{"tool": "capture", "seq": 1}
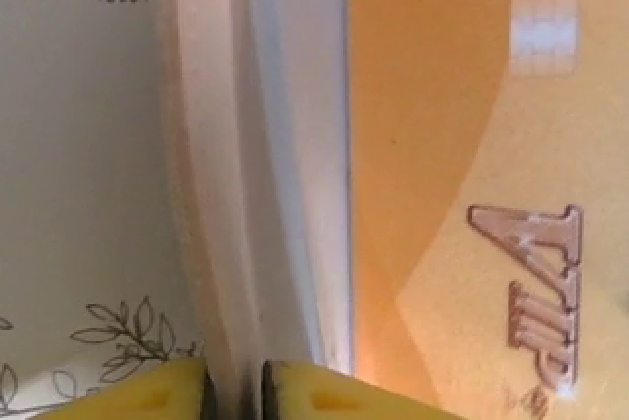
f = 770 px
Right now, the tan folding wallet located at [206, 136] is 1.3 inches from the gripper tips.
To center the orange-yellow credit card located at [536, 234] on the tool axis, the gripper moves 1.6 inches right and 0.4 inches up.
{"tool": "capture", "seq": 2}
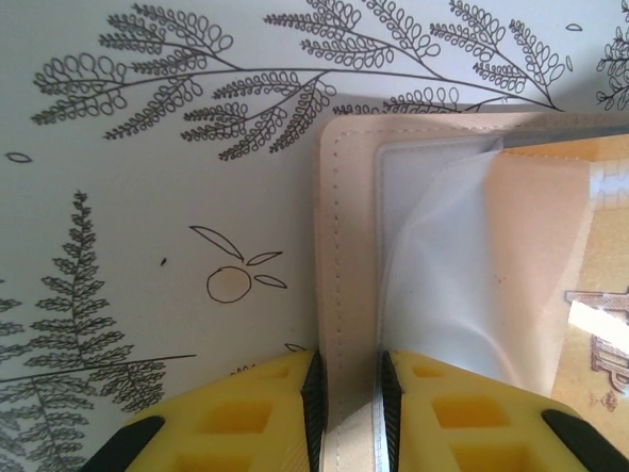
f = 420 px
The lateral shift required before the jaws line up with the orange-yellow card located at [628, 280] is 2.8 inches right.
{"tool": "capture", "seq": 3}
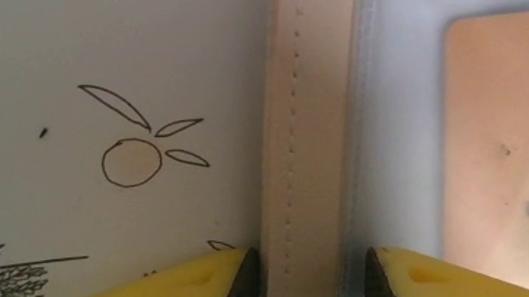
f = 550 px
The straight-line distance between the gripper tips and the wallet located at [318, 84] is 1.3 inches.
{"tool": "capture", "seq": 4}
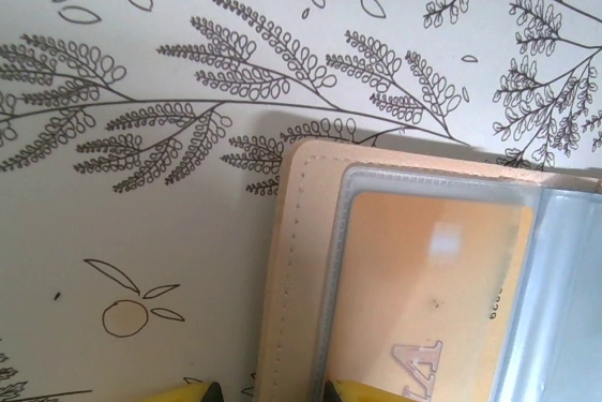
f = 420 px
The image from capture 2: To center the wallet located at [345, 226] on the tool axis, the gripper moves 0.1 inches left and 1.3 inches up.
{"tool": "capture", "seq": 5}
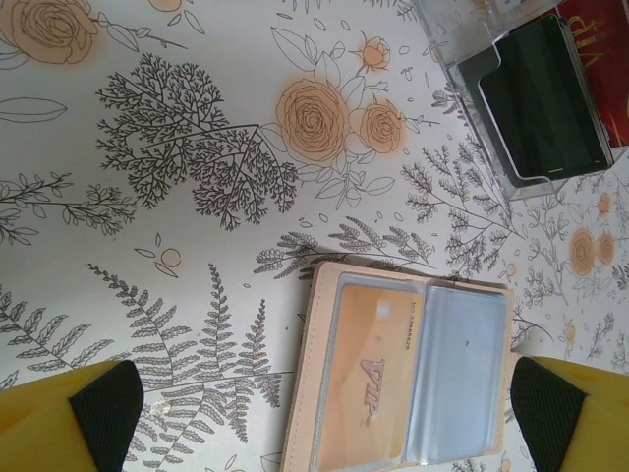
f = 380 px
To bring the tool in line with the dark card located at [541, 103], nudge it right.
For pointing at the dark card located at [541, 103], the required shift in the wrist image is up.
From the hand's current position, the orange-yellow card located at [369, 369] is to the right.
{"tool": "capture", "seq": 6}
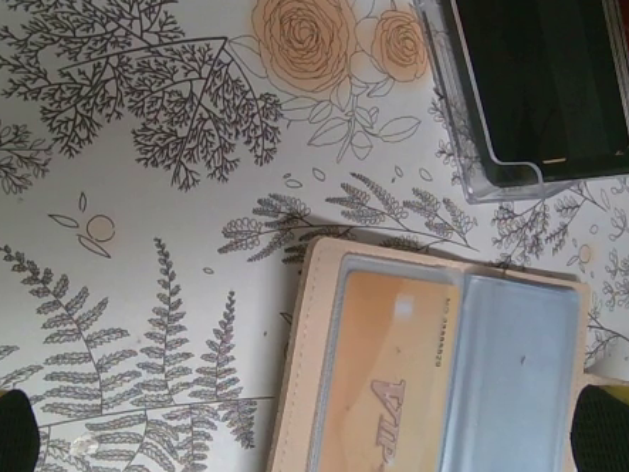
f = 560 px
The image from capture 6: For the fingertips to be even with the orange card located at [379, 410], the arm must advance 2.7 inches.
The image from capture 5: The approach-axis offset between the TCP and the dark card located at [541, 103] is 6.3 inches.
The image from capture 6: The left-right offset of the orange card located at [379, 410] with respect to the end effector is 1.1 inches right.
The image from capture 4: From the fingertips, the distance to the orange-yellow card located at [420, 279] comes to 1.8 inches.
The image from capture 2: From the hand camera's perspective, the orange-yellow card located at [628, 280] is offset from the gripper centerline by 0.4 inches up.
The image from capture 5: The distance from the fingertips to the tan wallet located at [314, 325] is 3.1 inches.
